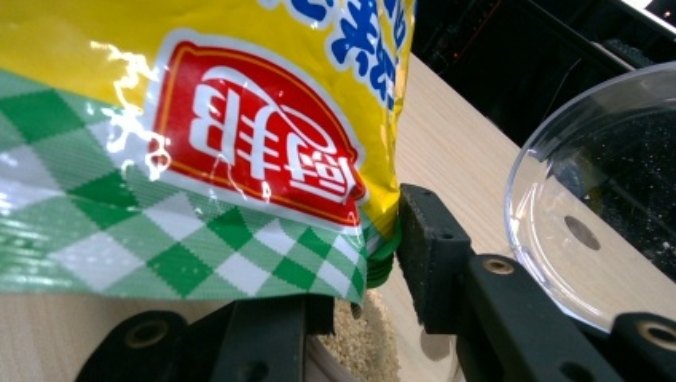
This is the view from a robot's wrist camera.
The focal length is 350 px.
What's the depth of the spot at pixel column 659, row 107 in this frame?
It's 106 millimeters away.
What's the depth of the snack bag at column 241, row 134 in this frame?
It's 70 millimeters away.
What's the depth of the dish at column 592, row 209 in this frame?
It's 122 millimeters away.
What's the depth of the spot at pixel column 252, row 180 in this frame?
It's 71 millimeters away.
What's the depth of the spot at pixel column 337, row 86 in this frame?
It's 86 millimeters away.
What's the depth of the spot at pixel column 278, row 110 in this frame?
It's 76 millimeters away.
